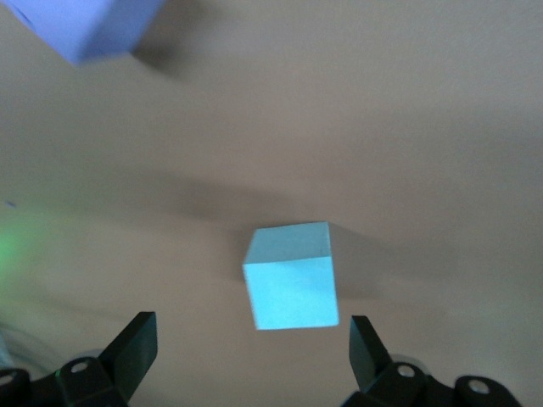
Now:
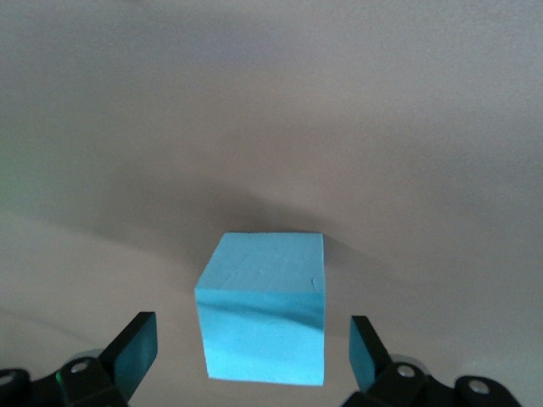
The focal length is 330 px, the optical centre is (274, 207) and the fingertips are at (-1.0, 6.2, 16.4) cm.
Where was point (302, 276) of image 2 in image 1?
[315, 250]
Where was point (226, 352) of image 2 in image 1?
[269, 308]
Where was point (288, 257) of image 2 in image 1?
[304, 239]
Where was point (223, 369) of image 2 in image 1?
[268, 321]
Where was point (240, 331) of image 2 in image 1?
[278, 293]
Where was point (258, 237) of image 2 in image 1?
[281, 229]
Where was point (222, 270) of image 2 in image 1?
[260, 251]
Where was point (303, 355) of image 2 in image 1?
[323, 304]
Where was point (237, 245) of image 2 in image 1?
[268, 235]
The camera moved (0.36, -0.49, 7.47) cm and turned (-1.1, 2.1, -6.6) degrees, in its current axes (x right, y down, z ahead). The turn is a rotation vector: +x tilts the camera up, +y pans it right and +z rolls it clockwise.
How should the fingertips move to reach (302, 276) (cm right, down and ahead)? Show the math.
Match in image 1: (315, 250)
Lens distortion: small
With the camera's turn undone = (315, 250) rotated by (1.1, -2.1, 6.6) degrees = (298, 247)
Shift in y = 247 − 276 = -29 px
Pixels from centre = 247 − 207 = 40 px
Depth = (focal length × move down − pixels from centre × move ahead) ÷ shift = (330 × (-0.49) − 40 × 7.47) ÷ (-29) = (-161.7 − 298.8) ÷ (-29) = -460.5 ÷ (-29) = 15.9 cm
Right of the camera = (x − centre x) × depth ÷ focal length = (302 − 274) × 15.9 ÷ 330 = 1.3 cm
Down from the camera = (y − centre y) × depth ÷ focal length = (276 − 207) × 15.9 ÷ 330 = 3.3 cm
From the fingertips = (right, down, depth) − fingertips = (1.3, 3.3, 15.9) − (-1.0, 6.2, 16.4) = (2.3, -2.9, -0.5) cm
Between the fingers? no
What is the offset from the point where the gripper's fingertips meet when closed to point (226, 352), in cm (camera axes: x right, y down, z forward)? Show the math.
Match in image 1: (269, 308)
Lens distortion: small
With the camera's turn undone = (269, 308) rotated by (1.1, -2.1, 6.6) degrees = (246, 299)
Shift in y = 299 − 352 = -53 px
Pixels from centre = 299 − 207 = 92 px
Depth = (focal length × move down − pixels from centre × move ahead) ÷ shift = (330 × (-0.49) − 92 × 7.47) ÷ (-53) = (-161.7 − 687.24) ÷ (-53) = -848.94 ÷ (-53) = 16.0 cm
Right of the camera = (x − centre x) × depth ÷ focal length = (226 − 274) × 16.0 ÷ 330 = -2.3 cm
Down from the camera = (y − centre y) × depth ÷ focal length = (352 − 207) × 16.0 ÷ 330 = 7.0 cm
From the fingertips = (right, down, depth) − fingertips = (-2.3, 7.0, 16.0) − (-1.0, 6.2, 16.4) = (-1.3, 0.8, -0.4) cm
Between the fingers? yes
